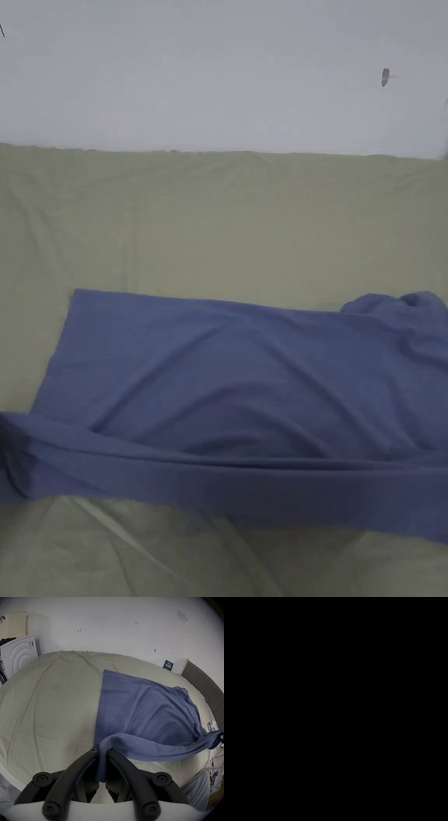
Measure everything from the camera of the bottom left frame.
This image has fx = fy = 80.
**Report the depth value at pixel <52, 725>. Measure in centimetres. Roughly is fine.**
18

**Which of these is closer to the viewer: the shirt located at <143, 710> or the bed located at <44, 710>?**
bed

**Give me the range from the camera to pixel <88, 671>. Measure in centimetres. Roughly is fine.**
38

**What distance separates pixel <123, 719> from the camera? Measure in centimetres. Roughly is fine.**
24

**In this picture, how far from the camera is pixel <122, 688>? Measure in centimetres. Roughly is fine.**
33

